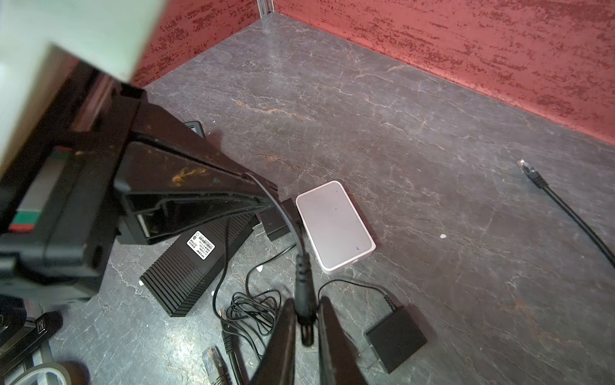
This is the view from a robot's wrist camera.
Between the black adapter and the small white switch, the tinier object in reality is the black adapter.
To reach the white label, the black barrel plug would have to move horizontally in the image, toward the left.
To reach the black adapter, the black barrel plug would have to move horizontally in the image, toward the right.
